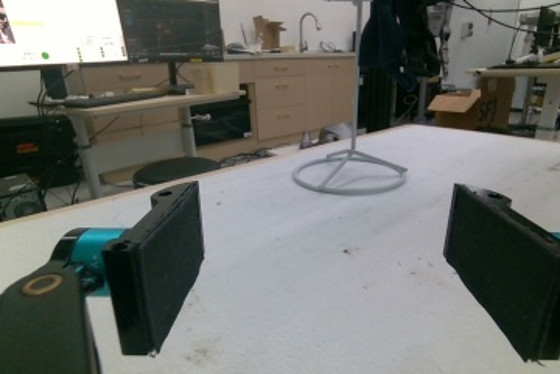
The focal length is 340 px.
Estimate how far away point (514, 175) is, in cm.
39.9
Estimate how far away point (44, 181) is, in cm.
229.8
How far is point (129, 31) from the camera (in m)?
1.61
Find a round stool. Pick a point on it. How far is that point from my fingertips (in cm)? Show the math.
Where the fingertips would meet: at (322, 205), depth ≈ 11.2 cm
Round stool: at (165, 170), depth ≈ 121.3 cm
Forward = object depth − fingertip depth = 121.3 − 11.2 = 110.1 cm
Right of the fingertips ≈ -45.8 cm
Down from the fingertips ≈ -6.1 cm
Total distance = √(forward² + right² + down²) = √(110.1² + (-45.8)² + (-6.1)²) = 119.4 cm
